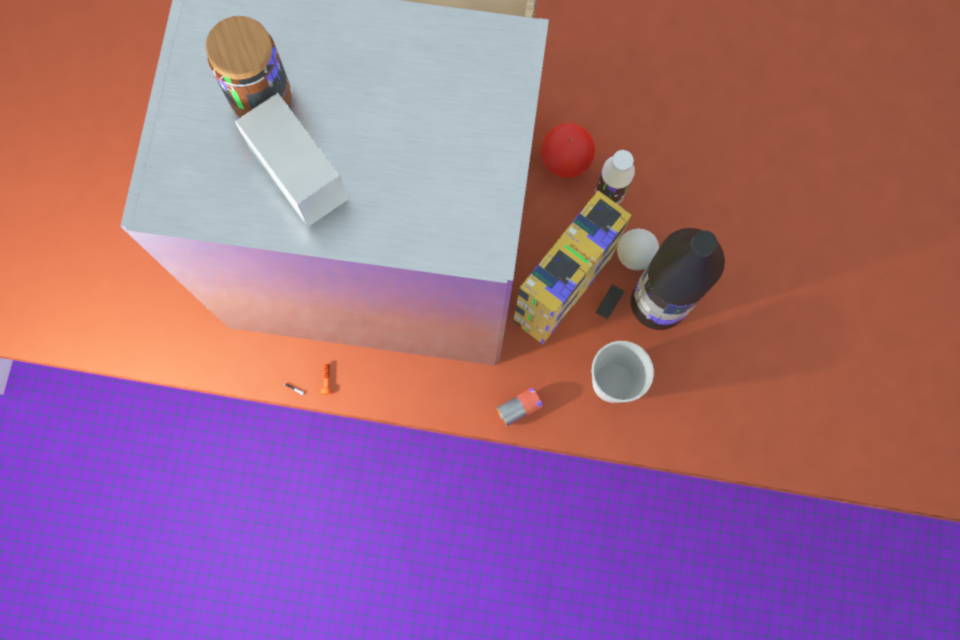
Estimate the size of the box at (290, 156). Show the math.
True span ≈ 12.7 cm
Edge pixels: (255, 108), (330, 210)
Apparent span = sqrt((330 - 255)^2 + (210 - 108)^2) = 127 px
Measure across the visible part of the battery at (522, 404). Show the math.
True span ≈ 6.2 cm
Edge pixels: (500, 417), (537, 397)
Apparent span = sqrt((537 - 500)^2 + (417 - 397)^2) = 42 px
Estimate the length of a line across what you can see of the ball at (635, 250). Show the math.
True span ≈ 6.0 cm
Edge pixels: (626, 265), (647, 231)
Apparent span = sqrt((647 - 626)^2 + (265 - 231)^2) = 40 px
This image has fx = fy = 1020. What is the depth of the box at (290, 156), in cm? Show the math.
Depth = focal length * true span / apparent span = 1020 * 12.7 / 127 = 102.0 cm
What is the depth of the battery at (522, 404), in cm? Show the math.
Depth = focal length * true span / apparent span = 1020 * 6.2 / 42 = 150.6 cm
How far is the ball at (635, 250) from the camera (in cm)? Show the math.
Depth = focal length * true span / apparent span = 1020 * 6.0 / 40 = 153.0 cm
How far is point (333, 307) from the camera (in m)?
1.30
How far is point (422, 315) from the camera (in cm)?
127.5
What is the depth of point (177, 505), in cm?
210.6
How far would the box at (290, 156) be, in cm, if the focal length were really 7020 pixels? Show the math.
Depth = focal length * true span / apparent span = 7020 * 12.7 / 127 = 702.0 cm
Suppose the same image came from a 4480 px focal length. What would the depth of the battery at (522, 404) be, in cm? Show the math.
Depth = focal length * true span / apparent span = 4480 * 6.2 / 42 = 661.3 cm
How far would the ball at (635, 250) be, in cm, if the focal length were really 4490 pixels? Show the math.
Depth = focal length * true span / apparent span = 4490 * 6.0 / 40 = 673.5 cm
